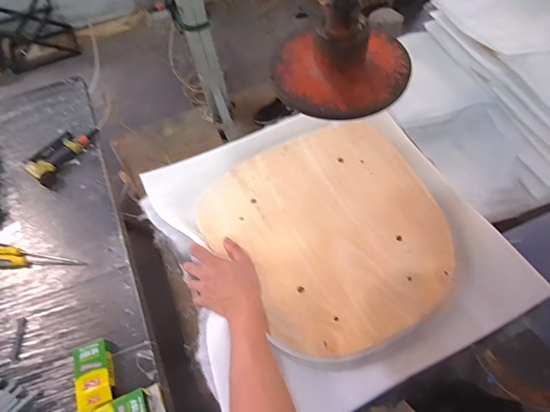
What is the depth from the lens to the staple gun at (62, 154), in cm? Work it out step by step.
Opposite edges: (97, 128), (42, 185)
Physical span across the view ~ 27.0 cm
Apparent span = sqrt((97 - 42)**2 + (185 - 128)**2) = 79 px
Focal length ~ 340 px
Depth = focal length * physical span / apparent span = 340 * 27.0 / 79 = 116.2 cm
